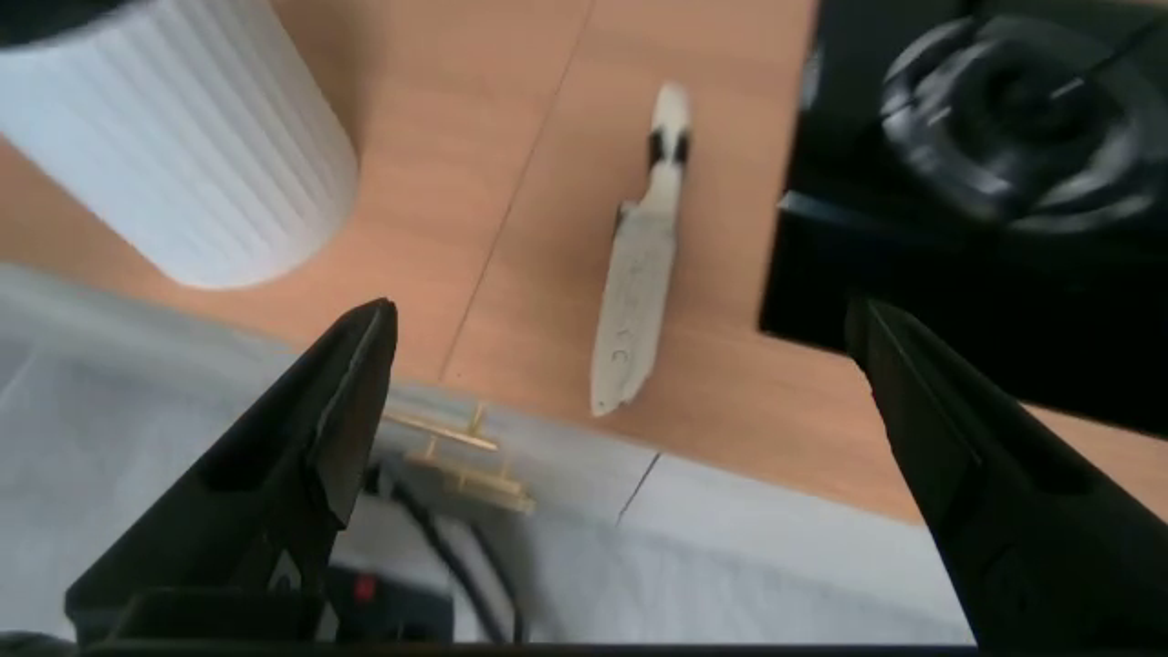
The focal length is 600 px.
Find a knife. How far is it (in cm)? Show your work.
Position in the image: (636, 300)
Opposite edges: (614, 246), (674, 257)
Span in pixels = √((674 − 614)² + (257 − 246)²) = 61 px
Actual span ≈ 4.1 cm
Distance from the camera = focal length × actual span / span in pixels = 600 × 4.1 / 61 = 40.3 cm
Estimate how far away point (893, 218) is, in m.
0.41
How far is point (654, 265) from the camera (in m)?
0.39
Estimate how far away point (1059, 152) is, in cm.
42.7
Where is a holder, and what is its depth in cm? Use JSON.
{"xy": [183, 156], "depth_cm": 30.9}
